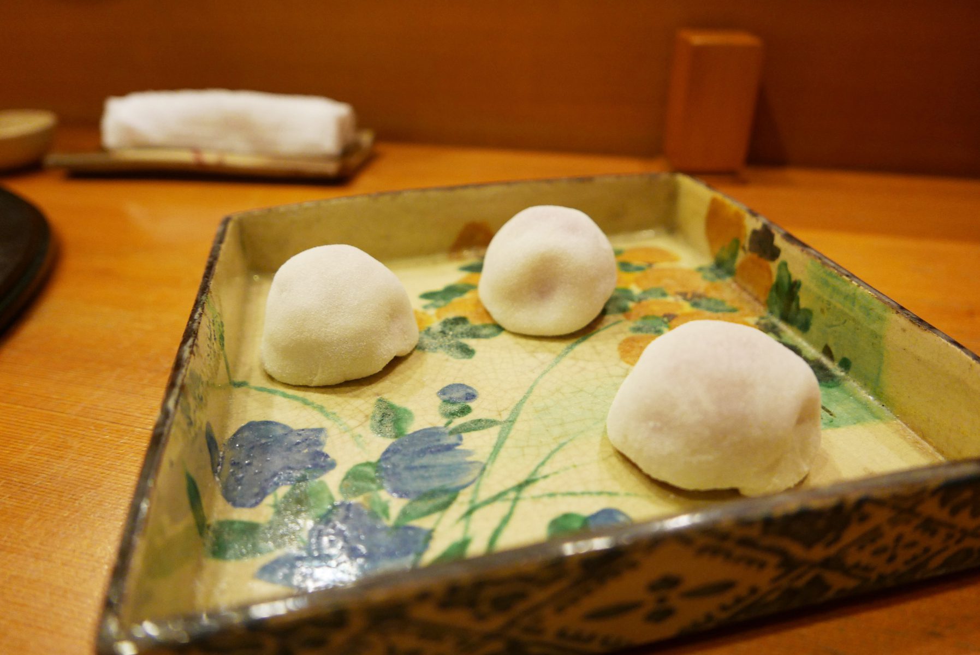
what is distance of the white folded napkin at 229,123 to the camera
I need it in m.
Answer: I'd say 0.420 m.
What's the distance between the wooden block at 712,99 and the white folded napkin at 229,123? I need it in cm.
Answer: About 25.5 cm.
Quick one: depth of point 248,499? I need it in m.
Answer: Roughly 0.209 m.
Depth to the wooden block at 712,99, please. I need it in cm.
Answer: The wooden block at 712,99 sits about 39.6 cm away.
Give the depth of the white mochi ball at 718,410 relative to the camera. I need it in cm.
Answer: It's 19.9 cm away.
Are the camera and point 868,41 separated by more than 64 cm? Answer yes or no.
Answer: no
